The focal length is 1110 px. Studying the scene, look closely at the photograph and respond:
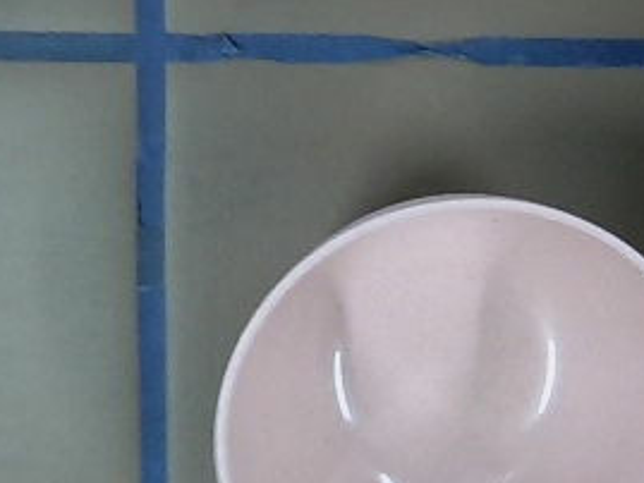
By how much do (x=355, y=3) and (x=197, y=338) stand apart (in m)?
0.130

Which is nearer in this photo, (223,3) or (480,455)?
(223,3)

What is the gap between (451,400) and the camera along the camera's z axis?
0.396m

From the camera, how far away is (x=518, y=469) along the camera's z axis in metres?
0.395

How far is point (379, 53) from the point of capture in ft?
1.198

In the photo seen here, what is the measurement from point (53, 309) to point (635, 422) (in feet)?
0.659

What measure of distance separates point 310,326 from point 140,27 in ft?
0.377

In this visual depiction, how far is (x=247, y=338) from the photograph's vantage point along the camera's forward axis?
319 mm

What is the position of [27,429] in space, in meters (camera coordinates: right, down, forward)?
(-0.105, 0.067, 0.403)

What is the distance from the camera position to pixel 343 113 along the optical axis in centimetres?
37.1

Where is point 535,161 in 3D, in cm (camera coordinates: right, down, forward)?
(7.3, -2.7, 37.6)

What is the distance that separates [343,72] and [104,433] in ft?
0.513

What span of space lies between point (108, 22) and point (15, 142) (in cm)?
5.2

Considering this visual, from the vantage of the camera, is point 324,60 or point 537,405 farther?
point 537,405

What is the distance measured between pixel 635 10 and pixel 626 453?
14.6cm

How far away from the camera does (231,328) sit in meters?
0.394

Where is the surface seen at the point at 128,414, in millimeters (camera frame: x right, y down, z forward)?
(-69, 62, 402)

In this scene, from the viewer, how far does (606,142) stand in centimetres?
37.4

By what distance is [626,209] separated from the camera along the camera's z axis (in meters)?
0.381

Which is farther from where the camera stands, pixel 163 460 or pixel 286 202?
pixel 163 460

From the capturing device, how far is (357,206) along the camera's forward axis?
0.381m
